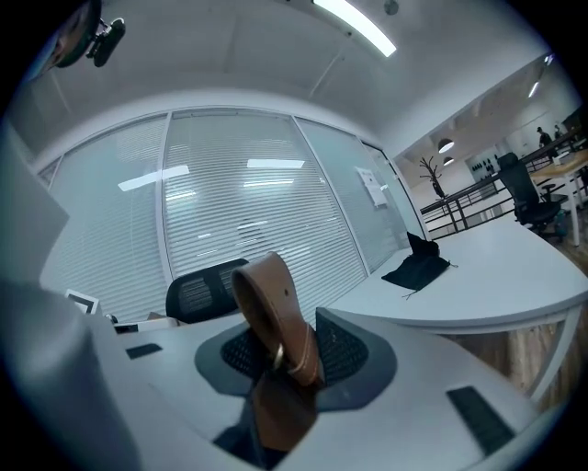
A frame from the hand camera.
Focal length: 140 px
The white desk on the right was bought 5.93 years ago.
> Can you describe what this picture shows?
A fisheye view of a bright office with white desks, black mesh chairs, glass panels with blinds, and a brown leather strap with a metal ring close to the camera.
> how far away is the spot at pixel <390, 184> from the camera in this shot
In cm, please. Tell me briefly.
Roughly 181.4 centimeters.
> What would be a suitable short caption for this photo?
Brown leather strap in a white office
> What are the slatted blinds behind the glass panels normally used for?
Blocking light and giving privacy
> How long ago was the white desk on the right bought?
It was bought 5.93 years ago.
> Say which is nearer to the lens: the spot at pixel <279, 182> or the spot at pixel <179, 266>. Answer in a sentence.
I'd say the spot at pixel <179, 266>.
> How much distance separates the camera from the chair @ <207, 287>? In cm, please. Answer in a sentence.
That's 44.1 centimeters.
